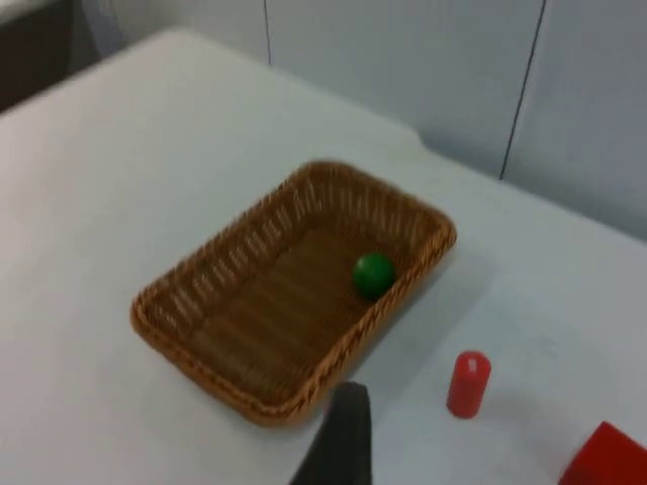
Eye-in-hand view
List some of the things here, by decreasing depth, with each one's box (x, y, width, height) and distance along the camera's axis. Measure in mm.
1. brown wicker basket: [131, 162, 325, 263], 617 mm
2. green ball: [353, 253, 42, 47], 602 mm
3. red cylinder: [447, 351, 44, 67], 508 mm
4. red block: [559, 422, 88, 63], 469 mm

